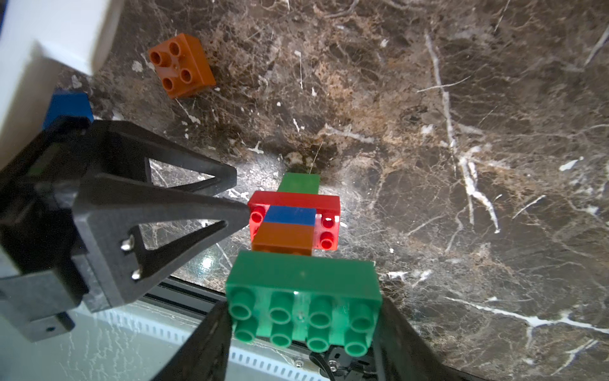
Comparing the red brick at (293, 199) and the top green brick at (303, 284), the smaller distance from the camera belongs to the top green brick.
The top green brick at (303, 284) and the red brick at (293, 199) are 2.7 in apart.
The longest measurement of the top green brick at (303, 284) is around 2.5 in.
